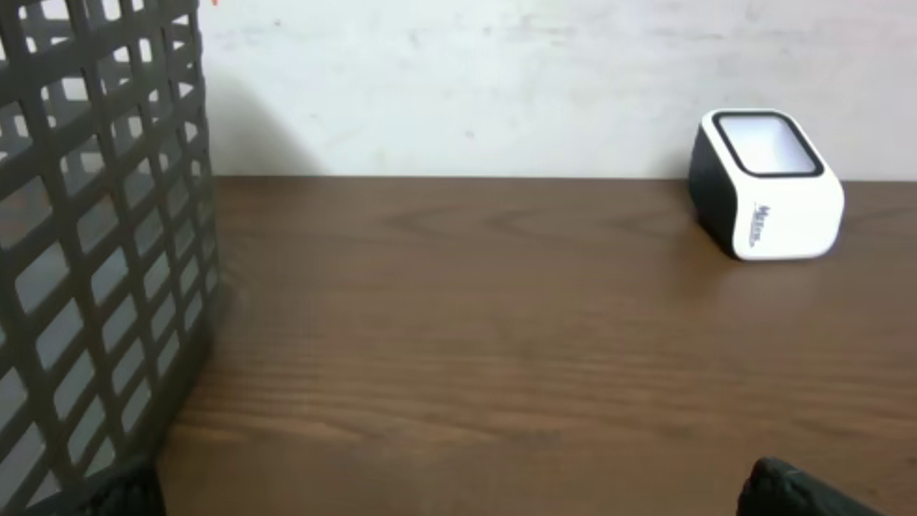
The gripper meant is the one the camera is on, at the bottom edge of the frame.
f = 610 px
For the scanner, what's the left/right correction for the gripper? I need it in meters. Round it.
Right 0.24 m.
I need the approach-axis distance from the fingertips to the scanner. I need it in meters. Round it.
About 0.36 m.
